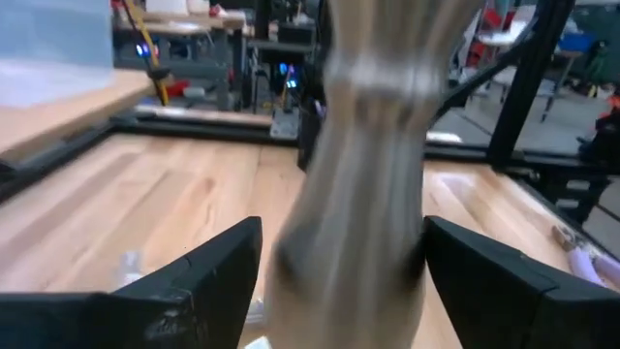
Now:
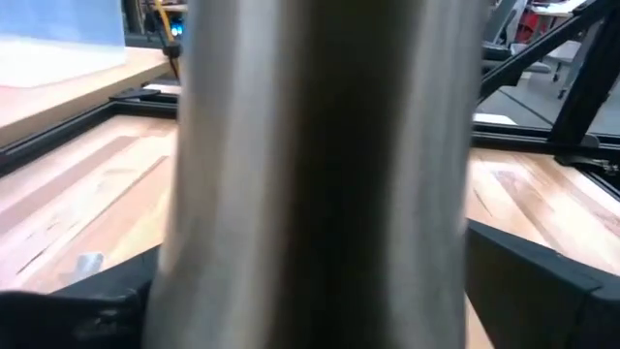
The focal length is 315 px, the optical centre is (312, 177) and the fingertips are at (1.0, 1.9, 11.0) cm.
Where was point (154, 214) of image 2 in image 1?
[172, 218]
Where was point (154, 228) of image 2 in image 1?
[174, 229]
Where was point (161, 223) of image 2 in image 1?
[179, 225]
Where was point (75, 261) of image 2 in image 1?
[116, 256]
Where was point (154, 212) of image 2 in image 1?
[171, 217]
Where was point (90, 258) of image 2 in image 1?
[130, 255]
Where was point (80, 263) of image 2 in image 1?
[123, 259]
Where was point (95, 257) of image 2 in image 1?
[134, 255]
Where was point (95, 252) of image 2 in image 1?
[131, 249]
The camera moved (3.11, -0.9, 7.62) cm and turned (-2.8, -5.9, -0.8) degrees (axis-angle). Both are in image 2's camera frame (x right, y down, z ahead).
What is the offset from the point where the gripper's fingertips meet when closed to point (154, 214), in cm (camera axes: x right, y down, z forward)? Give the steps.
In image 1: (172, 218)
Lens distortion: small
Without the rotation = (172, 218) rotated by (2.8, 5.9, 0.8) degrees = (209, 199)
Disparity in x = 209 - 154 = 55 px
Pixels from centre = 209 - 312 = -103 px
Depth = (focal length · move right - pixels from centre · move ahead) / disparity = (315 · 3.11 - (-103) · 7.62) / 55 = (979.65 - (-784.86)) / 55 = 1764.51 / 55 = 32.1 cm
Right of the camera ≈ -16.3 cm
Down from the camera ≈ 3.8 cm
Offset = (right, down, depth) - fingertips = (-16.3, 3.8, 32.1) - (1.0, 1.9, 11.0) = (-17.3, 1.9, 21.1) cm
Between the fingers? no
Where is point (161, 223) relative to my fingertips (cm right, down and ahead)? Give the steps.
In image 1: (179, 225)
Lens distortion: small
Without the rotation = (179, 225) rotated by (2.8, 5.9, 0.8) degrees = (216, 206)
Disparity in x = 216 - 161 = 55 px
Pixels from centre = 216 - 312 = -96 px
Depth = (focal length · move right - pixels from centre · move ahead) / disparity = (315 · 3.11 - (-96) · 7.62) / 55 = (979.65 - (-731.52)) / 55 = 1711.17 / 55 = 31.1 cm
Right of the camera ≈ -15.1 cm
Down from the camera ≈ 4.6 cm
Offset = (right, down, depth) - fingertips = (-15.1, 4.6, 31.1) - (1.0, 1.9, 11.0) = (-16.1, 2.7, 20.1) cm
Between the fingers? no
